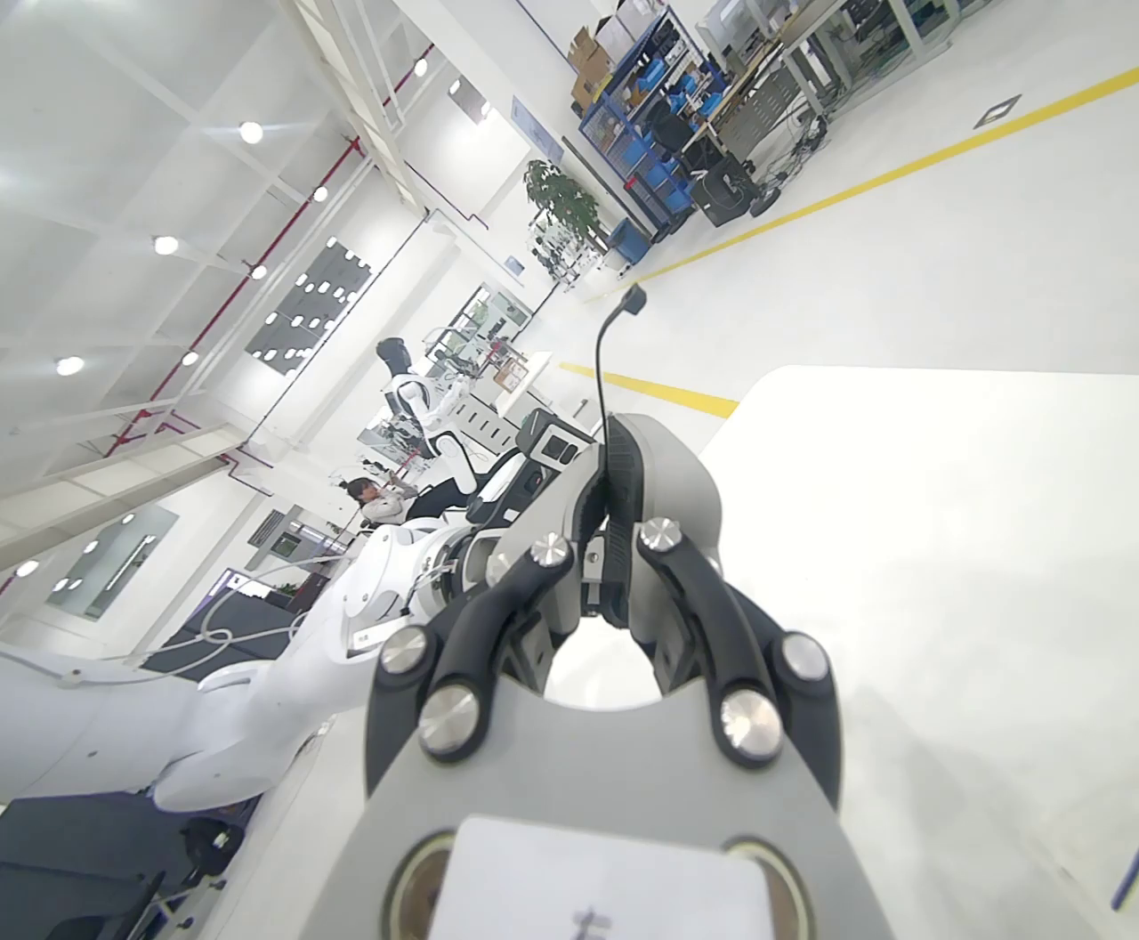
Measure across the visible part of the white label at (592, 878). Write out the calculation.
Real span ~ 3.5 cm
Edges: (445, 878), (763, 878)
Span in pixels = 763 - 445 = 318 px
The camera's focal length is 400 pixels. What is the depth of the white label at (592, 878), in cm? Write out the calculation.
Depth = focal length * real span / span in pixels = 400 * 3.5 / 318 = 4.4 cm
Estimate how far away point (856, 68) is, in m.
3.156
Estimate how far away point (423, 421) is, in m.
2.720
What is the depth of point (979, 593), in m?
0.290
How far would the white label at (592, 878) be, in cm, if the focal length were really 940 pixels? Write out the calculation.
Depth = focal length * real span / span in pixels = 940 * 3.5 / 318 = 10.3 cm
